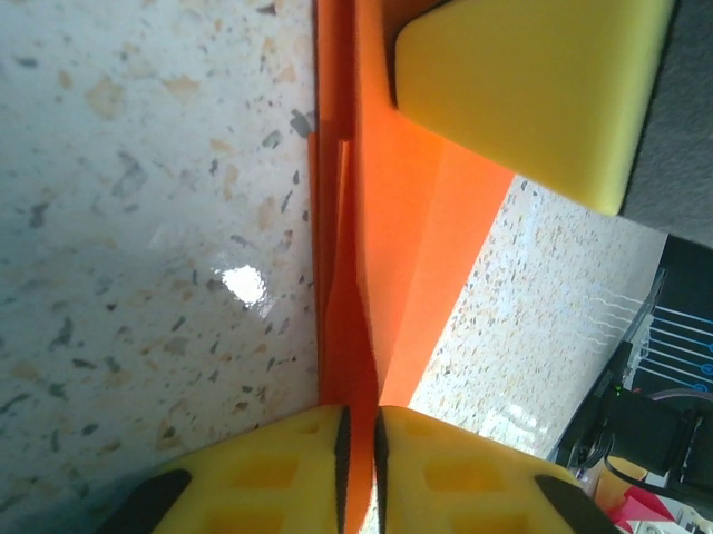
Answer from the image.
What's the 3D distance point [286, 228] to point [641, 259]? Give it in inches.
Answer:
17.3 in
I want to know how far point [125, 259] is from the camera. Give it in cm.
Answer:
5.3 cm
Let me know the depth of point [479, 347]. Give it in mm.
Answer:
152 mm
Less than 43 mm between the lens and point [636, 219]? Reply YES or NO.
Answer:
NO
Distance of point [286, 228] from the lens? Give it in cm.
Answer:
7.1 cm
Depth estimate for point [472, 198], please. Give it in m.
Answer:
0.115 m
